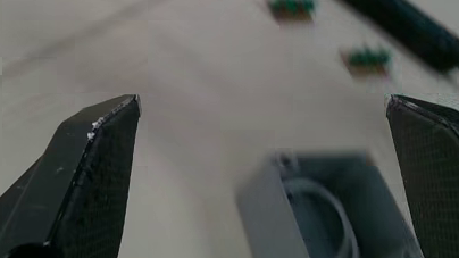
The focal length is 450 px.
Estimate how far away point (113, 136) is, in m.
0.081
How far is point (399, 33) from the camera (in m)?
0.441
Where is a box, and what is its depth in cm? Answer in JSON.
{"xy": [330, 240], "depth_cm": 24.2}
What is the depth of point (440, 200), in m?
0.079
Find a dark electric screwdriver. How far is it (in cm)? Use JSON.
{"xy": [399, 19], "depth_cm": 43.8}
